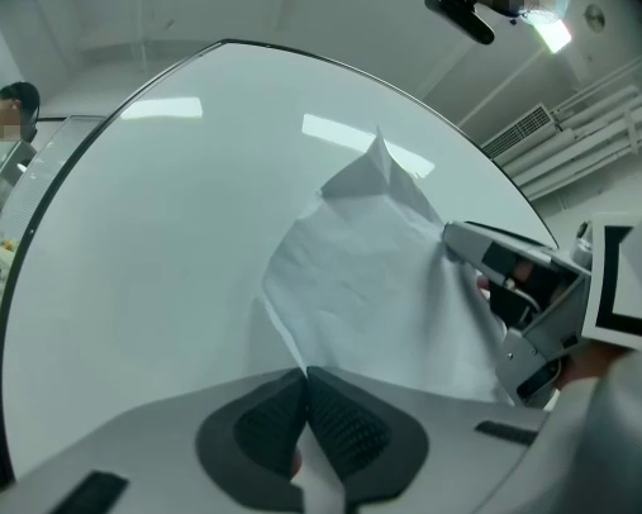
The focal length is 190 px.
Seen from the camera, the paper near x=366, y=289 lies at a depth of 132mm.
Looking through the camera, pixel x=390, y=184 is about 167mm away.
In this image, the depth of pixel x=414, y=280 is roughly 146mm.
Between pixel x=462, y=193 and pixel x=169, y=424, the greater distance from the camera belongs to pixel x=462, y=193.
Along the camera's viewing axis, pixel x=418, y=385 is 125mm out.
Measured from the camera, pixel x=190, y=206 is 114mm away.
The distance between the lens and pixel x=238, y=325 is 99mm.
